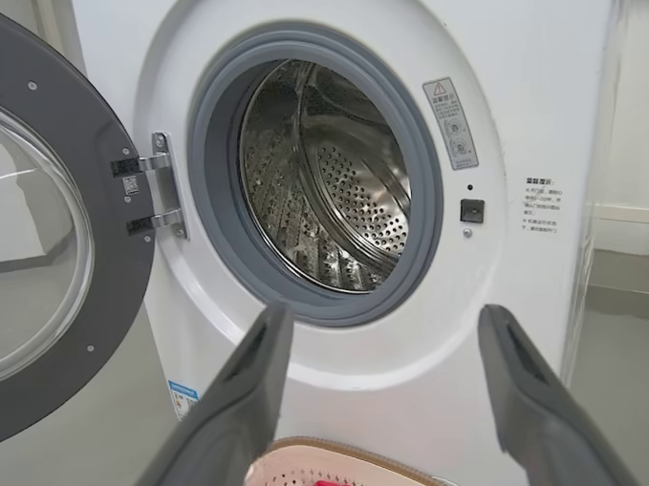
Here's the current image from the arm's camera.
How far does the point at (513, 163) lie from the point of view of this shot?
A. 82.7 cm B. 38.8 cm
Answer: B. 38.8 cm
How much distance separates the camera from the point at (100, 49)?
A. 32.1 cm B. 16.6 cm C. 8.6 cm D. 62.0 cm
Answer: D. 62.0 cm
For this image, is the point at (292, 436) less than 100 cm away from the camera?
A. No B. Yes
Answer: B. Yes
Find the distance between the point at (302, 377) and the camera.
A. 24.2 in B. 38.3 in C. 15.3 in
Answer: A. 24.2 in
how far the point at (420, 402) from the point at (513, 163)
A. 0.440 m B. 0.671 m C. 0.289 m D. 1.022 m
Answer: C. 0.289 m
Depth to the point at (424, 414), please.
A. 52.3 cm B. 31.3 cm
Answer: A. 52.3 cm
